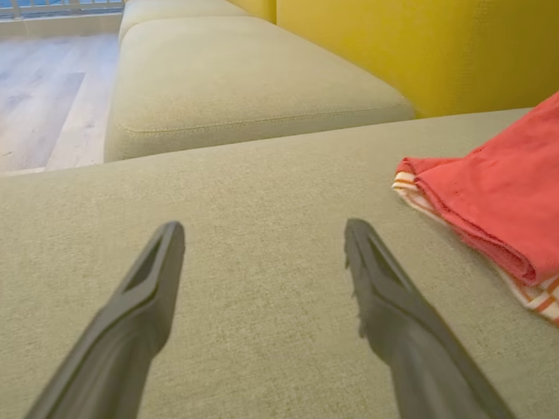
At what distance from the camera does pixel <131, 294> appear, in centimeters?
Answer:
8 cm
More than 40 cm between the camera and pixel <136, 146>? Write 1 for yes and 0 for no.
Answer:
1
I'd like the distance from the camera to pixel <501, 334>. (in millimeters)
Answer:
245 mm
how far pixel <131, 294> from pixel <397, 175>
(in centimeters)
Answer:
30 cm
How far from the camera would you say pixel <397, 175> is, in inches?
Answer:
14 in
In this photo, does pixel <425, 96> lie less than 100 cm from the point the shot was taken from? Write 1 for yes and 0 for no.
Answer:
1
